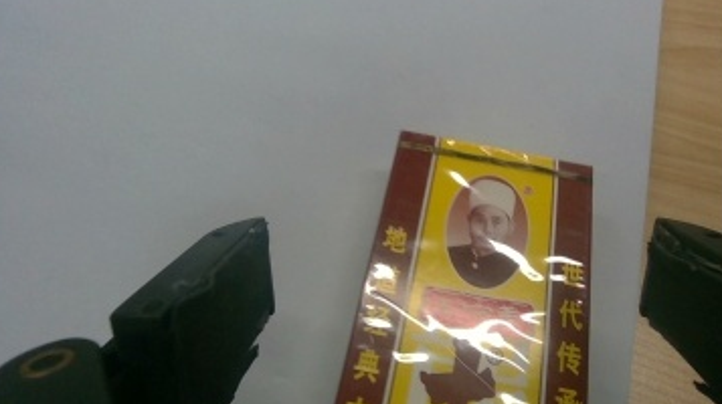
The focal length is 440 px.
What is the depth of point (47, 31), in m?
0.174
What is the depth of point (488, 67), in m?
0.174
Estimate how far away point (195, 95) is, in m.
0.163
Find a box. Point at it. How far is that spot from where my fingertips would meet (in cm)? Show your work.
Where the fingertips would meet: pixel (452, 239), depth ≈ 11.2 cm
Box: pixel (464, 376), depth ≈ 10.4 cm
Forward = object depth - fingertip depth = 10.4 - 11.2 = -0.8 cm
Right of the fingertips ≈ 0.2 cm
Down from the fingertips ≈ 3.2 cm
Total distance = √(forward² + right² + down²) = √((-0.8)² + 0.2² + 3.2²) = 3.3 cm
